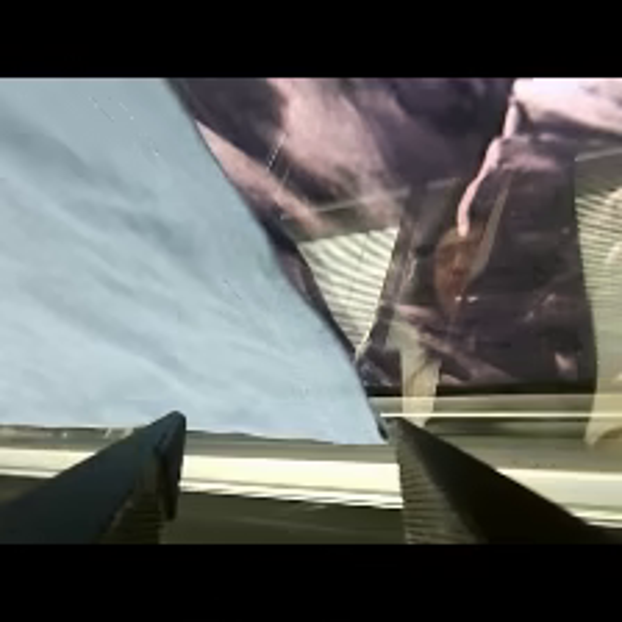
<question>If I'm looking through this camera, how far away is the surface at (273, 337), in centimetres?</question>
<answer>24.2cm</answer>
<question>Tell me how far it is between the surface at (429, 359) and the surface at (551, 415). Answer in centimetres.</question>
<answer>5.0cm</answer>
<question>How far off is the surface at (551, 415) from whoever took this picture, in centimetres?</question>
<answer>23.1cm</answer>
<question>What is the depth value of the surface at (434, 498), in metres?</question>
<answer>0.135m</answer>
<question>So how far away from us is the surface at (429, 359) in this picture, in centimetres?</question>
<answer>22.6cm</answer>
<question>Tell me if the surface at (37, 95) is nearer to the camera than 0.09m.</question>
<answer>No</answer>
